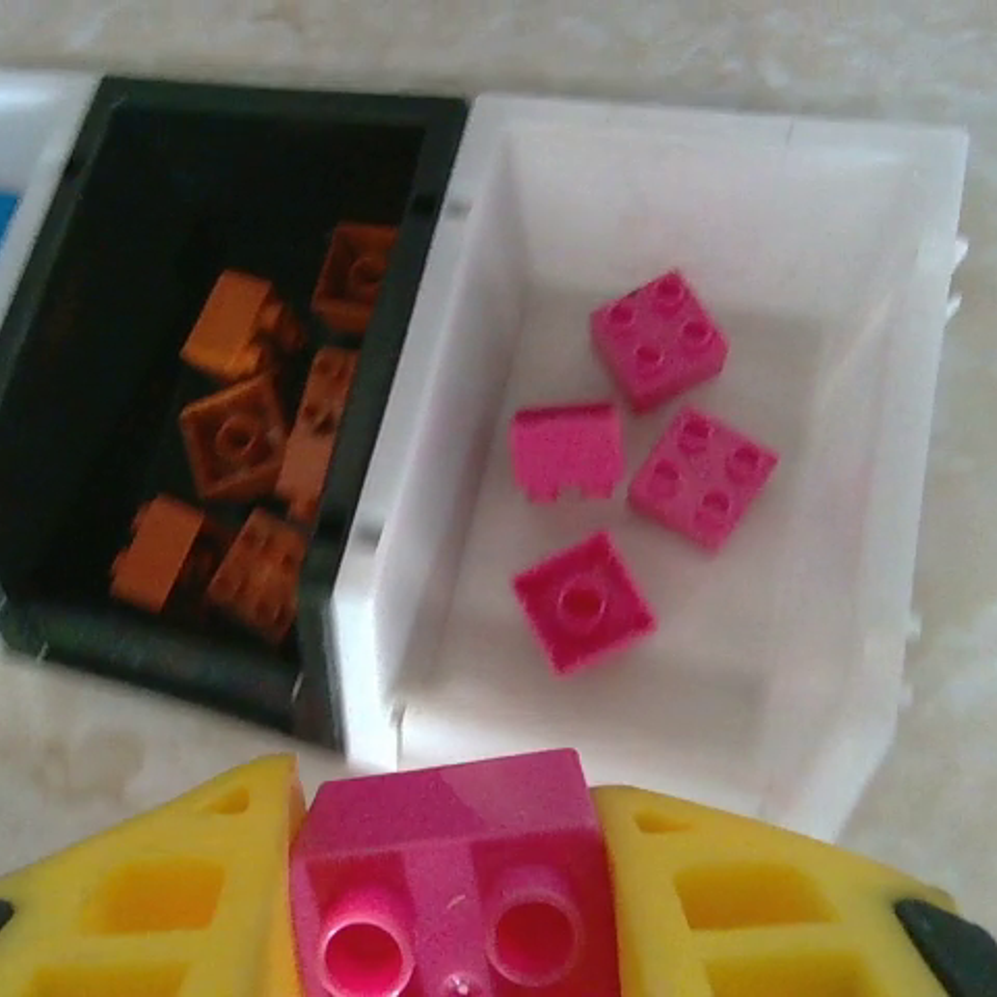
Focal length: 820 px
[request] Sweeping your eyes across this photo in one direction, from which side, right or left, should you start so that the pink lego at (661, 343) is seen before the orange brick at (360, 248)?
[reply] right
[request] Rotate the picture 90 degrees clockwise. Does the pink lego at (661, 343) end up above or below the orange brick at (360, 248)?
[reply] below
